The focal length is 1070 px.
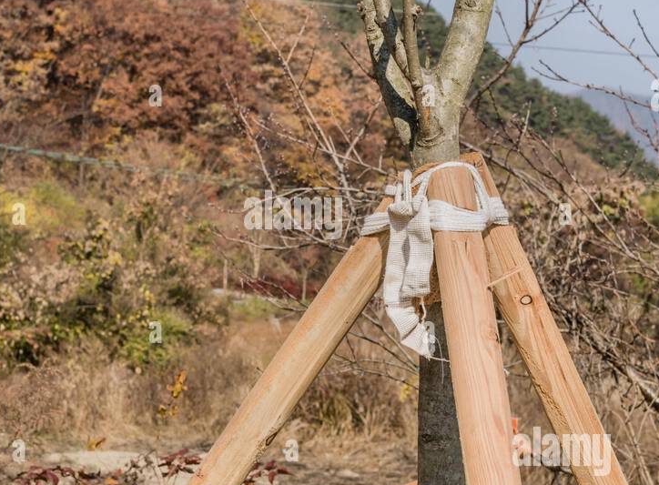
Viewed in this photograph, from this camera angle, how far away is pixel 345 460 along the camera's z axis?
7.79 metres

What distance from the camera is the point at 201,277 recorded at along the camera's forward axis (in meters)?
11.5

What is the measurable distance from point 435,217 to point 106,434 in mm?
6334

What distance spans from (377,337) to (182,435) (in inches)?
65.3

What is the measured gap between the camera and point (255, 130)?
482cm

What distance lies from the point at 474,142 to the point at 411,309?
8.62 feet

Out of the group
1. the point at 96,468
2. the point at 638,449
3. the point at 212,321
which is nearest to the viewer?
the point at 638,449

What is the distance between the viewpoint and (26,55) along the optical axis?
18690 millimetres

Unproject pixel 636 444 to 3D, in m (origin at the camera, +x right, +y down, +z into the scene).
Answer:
(1.03, 0.68, 3.64)

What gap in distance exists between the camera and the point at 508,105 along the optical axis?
48.1 ft

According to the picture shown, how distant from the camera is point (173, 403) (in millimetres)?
7281

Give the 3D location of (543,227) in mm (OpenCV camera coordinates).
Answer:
(1040, -75, 5247)

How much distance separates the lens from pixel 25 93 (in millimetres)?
17160

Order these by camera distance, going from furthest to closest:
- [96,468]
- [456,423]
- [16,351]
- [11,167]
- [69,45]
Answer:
[69,45] > [11,167] > [16,351] > [96,468] > [456,423]

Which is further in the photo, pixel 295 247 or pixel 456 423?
pixel 295 247

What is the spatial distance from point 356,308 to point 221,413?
254 inches

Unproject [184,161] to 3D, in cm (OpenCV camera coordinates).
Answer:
(-195, -109, 1433)

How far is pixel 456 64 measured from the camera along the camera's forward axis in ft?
7.36

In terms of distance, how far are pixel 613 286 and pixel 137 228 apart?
763 centimetres

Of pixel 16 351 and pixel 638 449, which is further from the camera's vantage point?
pixel 16 351

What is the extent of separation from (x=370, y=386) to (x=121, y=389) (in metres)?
1.97

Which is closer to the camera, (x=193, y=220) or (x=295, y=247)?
(x=295, y=247)

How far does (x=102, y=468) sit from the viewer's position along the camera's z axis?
281 inches
